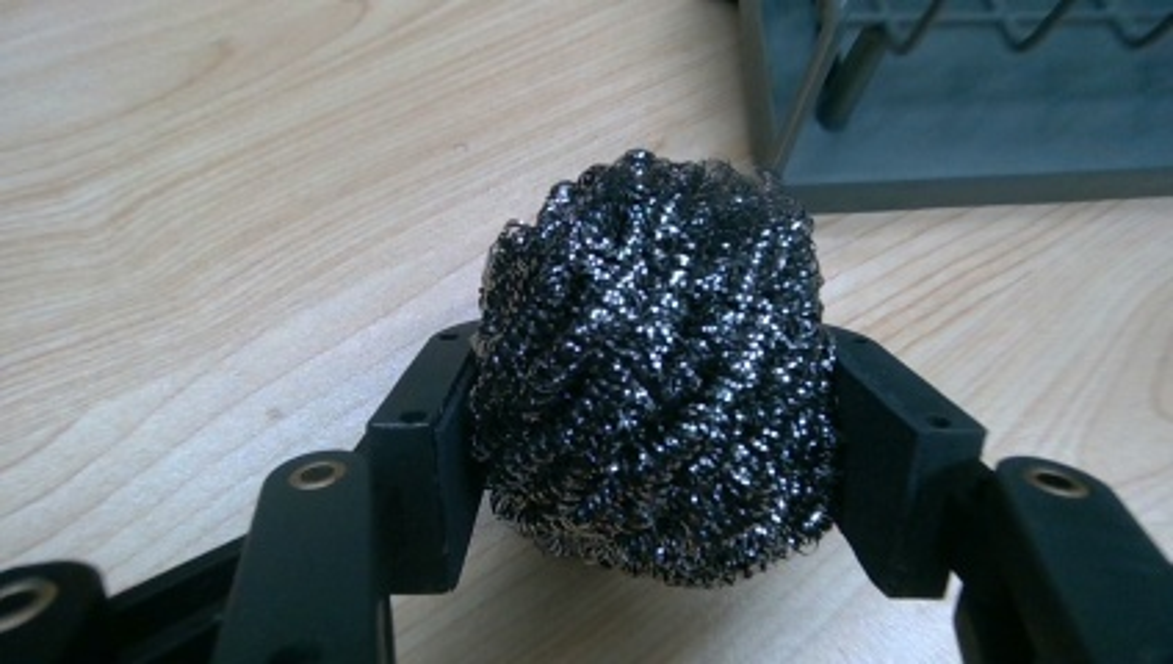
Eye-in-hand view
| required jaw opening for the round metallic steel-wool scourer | 0.047 metres. |
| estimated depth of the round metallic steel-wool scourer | 0.071 metres. |
